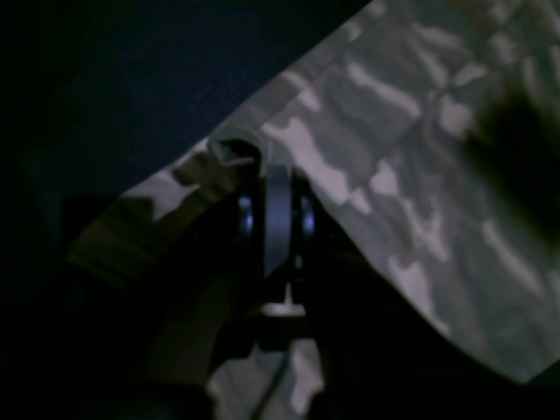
Identify whichever of the spot at pixel (269,217) and the spot at pixel (160,242) lies farther from the camera.
Answer:
spot at pixel (160,242)
Quick one: depth of the spot at pixel (442,185)? Report lengths in inches. Just the number.
Answer:
7.4
Tell me the distance from the camera to the spot at pixel (320,58). Report lengths in inches. Just the number.
Answer:
7.0
How far is it from the spot at pixel (442,185) over to the spot at pixel (444,163)? Report lengths in inches. Just the number.
Answer:
0.5
Estimate how far from the lens the spot at pixel (108,22) is. Report lengths in inches. Just the number.
Answer:
7.0
Say the depth of the spot at pixel (299,369). Report lengths in inches. Just the number.
Answer:
6.6
